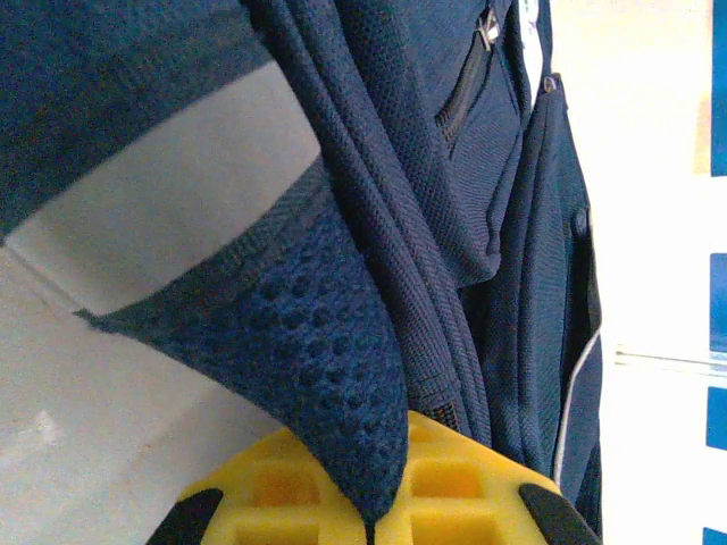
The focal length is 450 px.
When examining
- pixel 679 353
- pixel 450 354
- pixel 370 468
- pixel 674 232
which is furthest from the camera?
pixel 679 353

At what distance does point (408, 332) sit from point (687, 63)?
0.44 m

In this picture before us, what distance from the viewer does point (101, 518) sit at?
0.395 feet

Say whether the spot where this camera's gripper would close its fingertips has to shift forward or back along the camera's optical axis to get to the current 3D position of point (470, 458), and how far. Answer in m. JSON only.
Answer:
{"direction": "back", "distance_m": 0.022}

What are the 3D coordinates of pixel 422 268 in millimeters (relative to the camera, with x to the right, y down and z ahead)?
(11, -1, 82)

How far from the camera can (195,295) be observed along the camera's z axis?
0.05 m

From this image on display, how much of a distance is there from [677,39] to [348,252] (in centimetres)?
43.6

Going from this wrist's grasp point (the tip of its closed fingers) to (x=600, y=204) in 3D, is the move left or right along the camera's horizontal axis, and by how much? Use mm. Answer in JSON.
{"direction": "right", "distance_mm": 281}

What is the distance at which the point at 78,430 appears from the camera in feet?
0.38

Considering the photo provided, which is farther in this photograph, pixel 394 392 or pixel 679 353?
pixel 679 353

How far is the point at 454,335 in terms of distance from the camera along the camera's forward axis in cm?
8.9

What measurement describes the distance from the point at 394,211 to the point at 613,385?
830 mm

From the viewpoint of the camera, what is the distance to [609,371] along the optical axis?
0.73m

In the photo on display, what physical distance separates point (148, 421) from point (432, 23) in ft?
0.46

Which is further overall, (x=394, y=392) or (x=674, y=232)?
(x=674, y=232)

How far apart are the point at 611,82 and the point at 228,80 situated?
0.46 meters

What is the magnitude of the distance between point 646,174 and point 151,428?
523 mm

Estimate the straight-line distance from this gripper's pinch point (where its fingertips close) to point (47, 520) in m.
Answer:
0.09

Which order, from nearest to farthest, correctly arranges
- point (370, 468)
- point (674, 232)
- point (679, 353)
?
1. point (370, 468)
2. point (674, 232)
3. point (679, 353)

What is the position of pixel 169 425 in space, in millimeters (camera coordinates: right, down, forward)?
(-60, 47, 136)

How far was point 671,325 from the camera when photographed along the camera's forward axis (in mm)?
670

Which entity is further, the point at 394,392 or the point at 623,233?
the point at 623,233

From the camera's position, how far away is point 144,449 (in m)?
0.13

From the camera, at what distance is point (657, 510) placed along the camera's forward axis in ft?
2.10

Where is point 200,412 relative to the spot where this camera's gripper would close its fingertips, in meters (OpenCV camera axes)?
(-0.055, 0.011, 0.051)

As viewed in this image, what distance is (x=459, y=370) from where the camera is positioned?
0.299ft

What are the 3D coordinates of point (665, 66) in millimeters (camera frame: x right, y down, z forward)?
(260, -178, 382)
